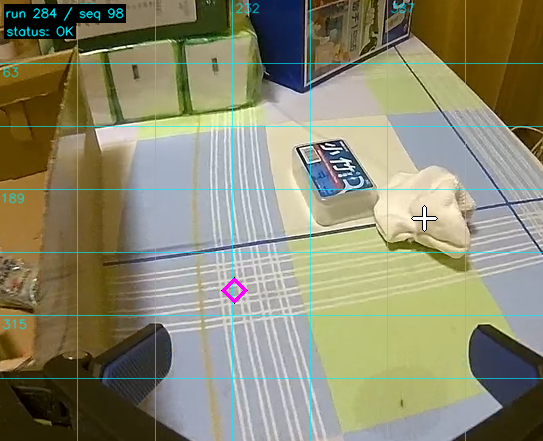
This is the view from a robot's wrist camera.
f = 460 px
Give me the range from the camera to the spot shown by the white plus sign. ~0.342 meters
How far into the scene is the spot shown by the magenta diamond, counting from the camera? ~0.345 meters
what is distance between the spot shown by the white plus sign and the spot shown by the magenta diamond ~0.157 meters
